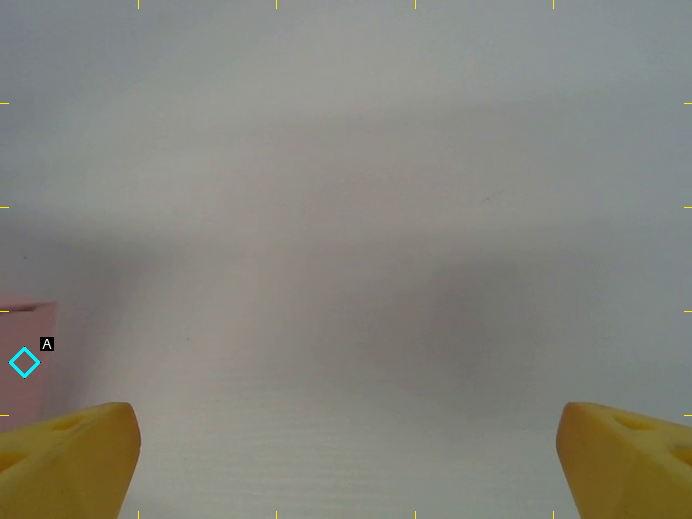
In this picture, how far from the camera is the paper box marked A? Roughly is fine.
Approximately 235 millimetres.
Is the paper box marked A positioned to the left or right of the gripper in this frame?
Looks like left.
